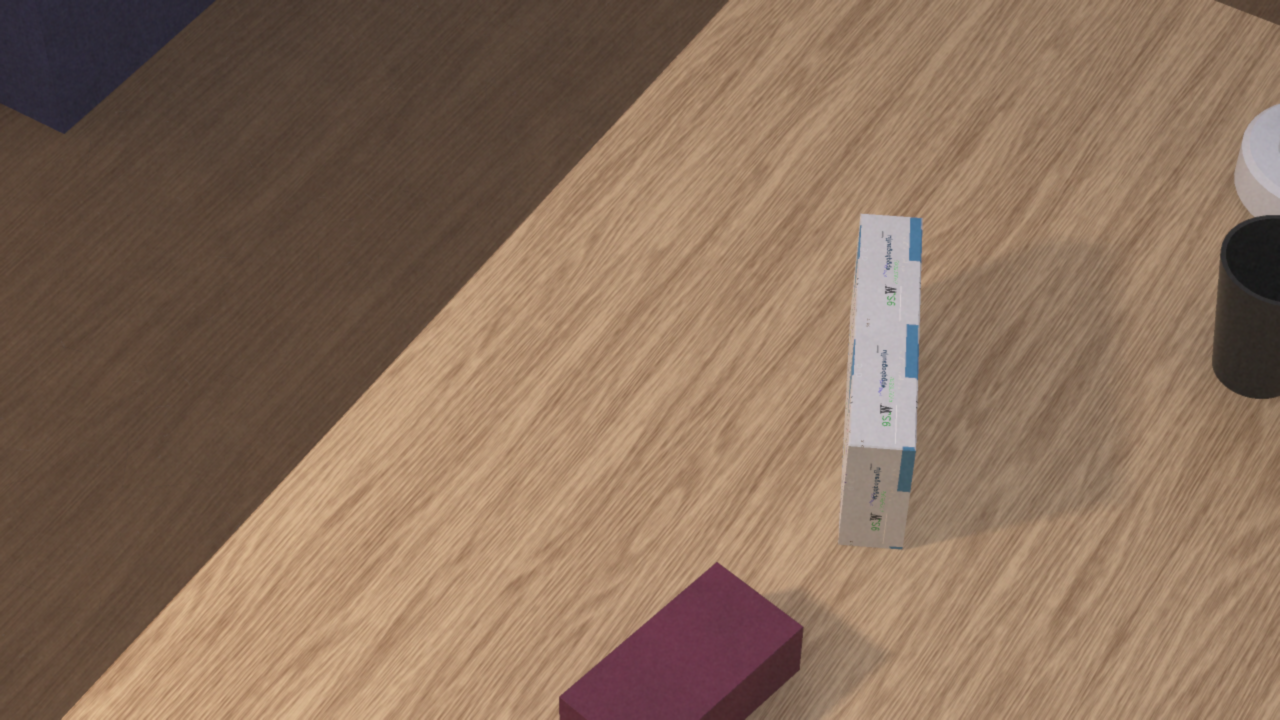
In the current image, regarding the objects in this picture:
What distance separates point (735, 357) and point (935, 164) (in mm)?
212

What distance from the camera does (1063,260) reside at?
159.3 centimetres

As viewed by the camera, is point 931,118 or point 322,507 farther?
point 931,118

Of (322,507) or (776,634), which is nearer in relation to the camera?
(776,634)

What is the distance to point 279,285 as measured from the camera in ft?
8.43

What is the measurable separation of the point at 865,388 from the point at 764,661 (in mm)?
165

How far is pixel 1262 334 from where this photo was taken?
1.47 meters

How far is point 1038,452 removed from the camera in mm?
1491

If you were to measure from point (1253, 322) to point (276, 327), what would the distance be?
127.7 centimetres

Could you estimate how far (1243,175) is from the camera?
1.61 m

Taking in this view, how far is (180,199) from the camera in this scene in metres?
2.65

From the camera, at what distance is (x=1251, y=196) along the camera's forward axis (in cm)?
160.9

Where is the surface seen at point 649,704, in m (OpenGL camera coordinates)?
(0.005, -0.177, -1.326)

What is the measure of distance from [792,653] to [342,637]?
9.63 inches

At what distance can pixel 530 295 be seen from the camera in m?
1.57

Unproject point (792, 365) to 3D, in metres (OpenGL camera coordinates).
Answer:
(0.091, -0.003, -1.534)

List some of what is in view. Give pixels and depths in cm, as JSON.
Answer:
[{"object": "box", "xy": [881, 383], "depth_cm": 140.9}]

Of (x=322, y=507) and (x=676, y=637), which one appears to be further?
(x=322, y=507)
